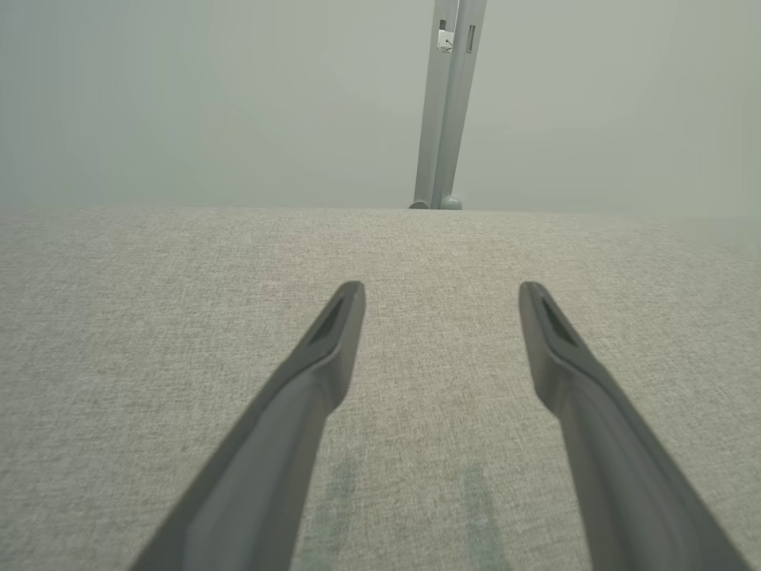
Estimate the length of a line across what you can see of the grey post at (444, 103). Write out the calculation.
Physical size ≈ 7.2 cm
Opposite edges: (423, 101), (468, 107)
Size in the image = √((468 - 423)² + (107 - 101)²) = 45 px
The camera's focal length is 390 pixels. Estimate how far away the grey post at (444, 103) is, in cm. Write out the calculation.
Depth = focal length × physical size / size in the image = 390 × 7.2 / 45 = 62.4 cm
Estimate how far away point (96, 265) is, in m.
0.217
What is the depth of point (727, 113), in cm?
71.2
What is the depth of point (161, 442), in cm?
13.7
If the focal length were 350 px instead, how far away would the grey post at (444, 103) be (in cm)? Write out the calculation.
Depth = focal length × physical size / size in the image = 350 × 7.2 / 45 = 56.0 cm
